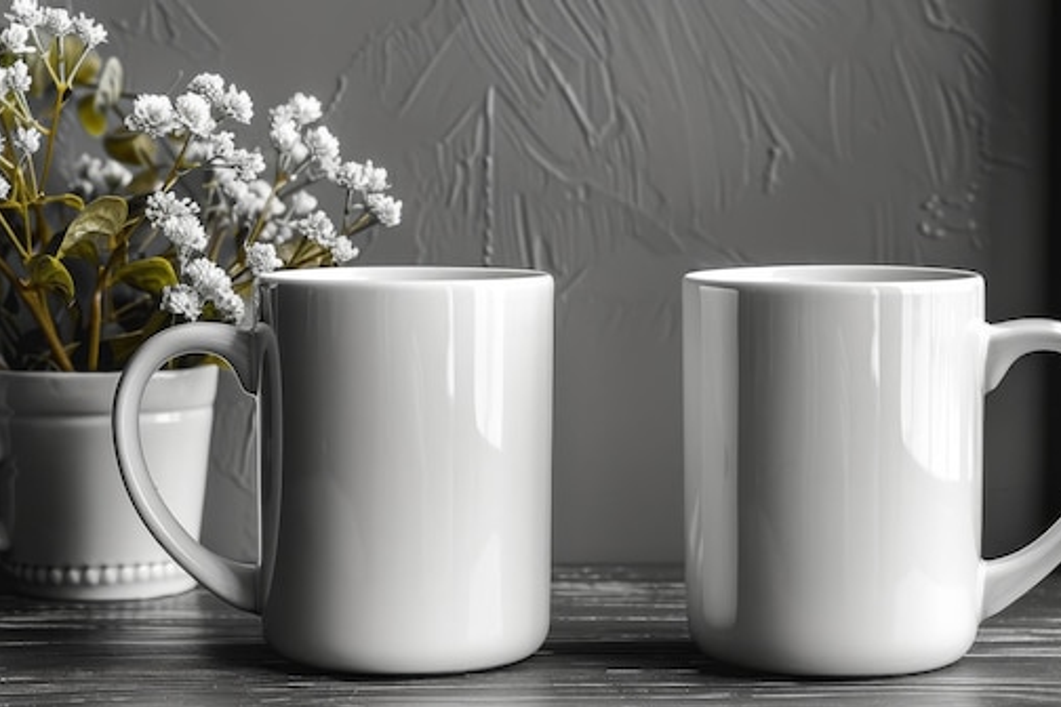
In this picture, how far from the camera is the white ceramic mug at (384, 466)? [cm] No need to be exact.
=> Depth: 66 cm.
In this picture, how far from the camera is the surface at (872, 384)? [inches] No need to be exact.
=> I'd estimate 26 in.
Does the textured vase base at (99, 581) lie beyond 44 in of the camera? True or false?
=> False
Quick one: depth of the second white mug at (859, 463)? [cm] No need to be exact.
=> Maybe 66 cm.
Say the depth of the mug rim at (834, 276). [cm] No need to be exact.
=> I'd say 72 cm.
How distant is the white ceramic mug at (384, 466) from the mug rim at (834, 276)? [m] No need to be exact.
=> Somewhere around 0.15 m.
